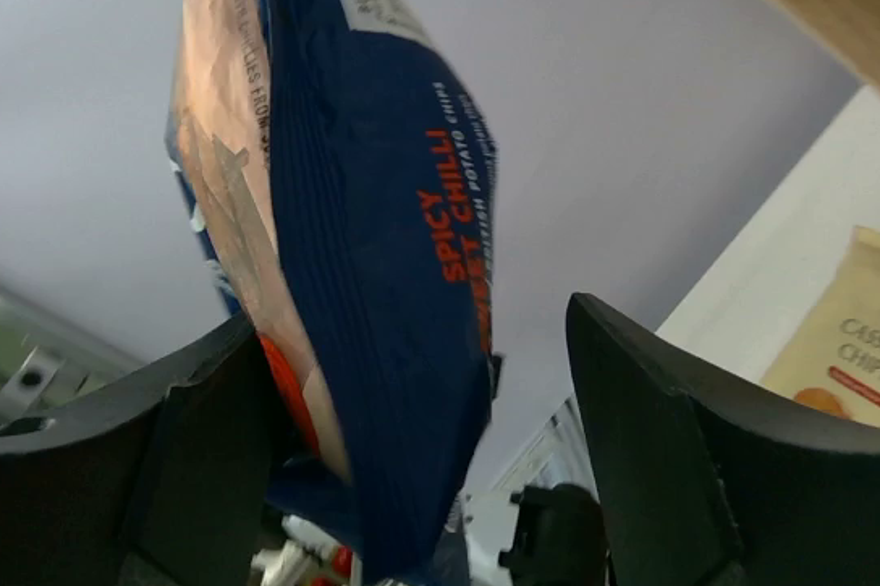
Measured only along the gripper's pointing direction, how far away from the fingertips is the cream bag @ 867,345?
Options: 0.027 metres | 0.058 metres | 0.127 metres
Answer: 0.127 metres
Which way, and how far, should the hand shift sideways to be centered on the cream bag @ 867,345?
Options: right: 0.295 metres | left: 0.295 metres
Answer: right: 0.295 metres
